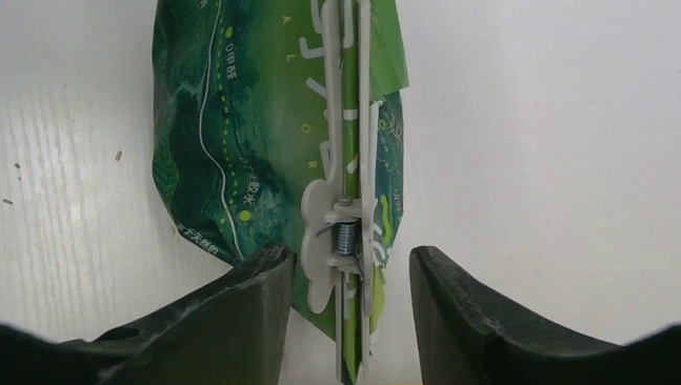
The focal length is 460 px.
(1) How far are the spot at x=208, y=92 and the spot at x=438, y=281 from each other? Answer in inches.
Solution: Around 5.4 inches.
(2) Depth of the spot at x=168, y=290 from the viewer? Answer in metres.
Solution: Around 0.280 metres.
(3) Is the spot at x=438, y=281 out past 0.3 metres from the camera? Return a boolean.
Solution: False
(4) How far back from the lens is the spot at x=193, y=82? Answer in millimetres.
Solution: Around 205 millimetres.
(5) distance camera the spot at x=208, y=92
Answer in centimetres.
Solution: Around 19.8 centimetres.
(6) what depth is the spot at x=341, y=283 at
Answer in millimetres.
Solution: Around 150 millimetres.
